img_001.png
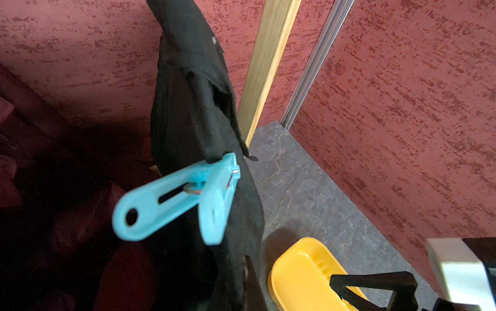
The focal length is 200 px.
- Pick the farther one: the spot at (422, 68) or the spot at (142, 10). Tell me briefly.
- The spot at (422, 68) is further away.
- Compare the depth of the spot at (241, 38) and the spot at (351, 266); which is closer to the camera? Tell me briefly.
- Going with the spot at (241, 38).
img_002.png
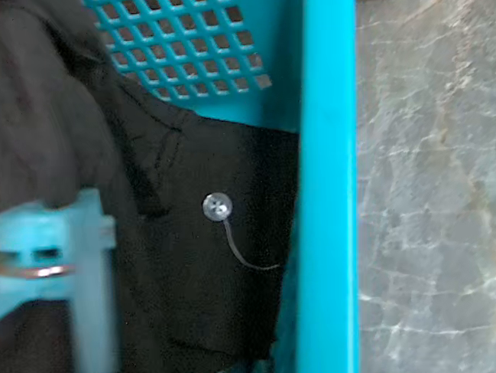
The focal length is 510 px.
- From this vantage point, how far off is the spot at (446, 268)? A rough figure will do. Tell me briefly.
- Somewhere near 9 inches.
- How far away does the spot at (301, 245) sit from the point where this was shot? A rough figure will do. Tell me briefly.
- 5 inches or so.
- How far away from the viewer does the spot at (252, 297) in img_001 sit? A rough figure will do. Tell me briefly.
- Looks like 3 inches.
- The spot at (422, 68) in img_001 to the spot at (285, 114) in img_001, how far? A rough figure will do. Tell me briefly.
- About 17 inches apart.
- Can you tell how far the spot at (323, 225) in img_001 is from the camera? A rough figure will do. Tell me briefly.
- It's roughly 24 inches from the lens.
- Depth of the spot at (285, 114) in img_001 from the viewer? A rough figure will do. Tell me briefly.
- The spot at (285, 114) in img_001 sits about 32 inches away.
